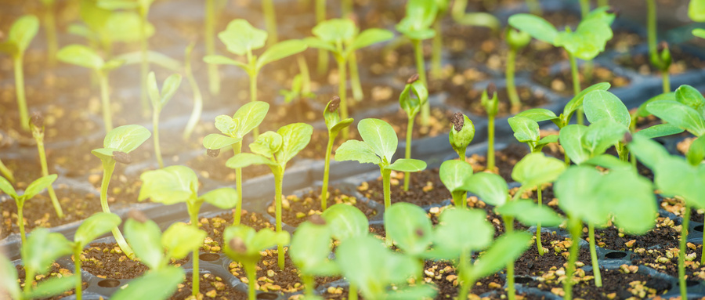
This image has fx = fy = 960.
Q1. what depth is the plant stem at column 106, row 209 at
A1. The camera sees the plant stem at column 106, row 209 at a depth of 56.7 cm.

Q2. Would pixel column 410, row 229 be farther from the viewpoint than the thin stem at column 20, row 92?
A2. nope

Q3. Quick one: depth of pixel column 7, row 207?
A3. From the look of it, pixel column 7, row 207 is 63.6 cm from the camera.

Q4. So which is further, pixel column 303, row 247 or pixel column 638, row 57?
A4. Of pixel column 303, row 247 and pixel column 638, row 57, the one farther from the camera is pixel column 638, row 57.

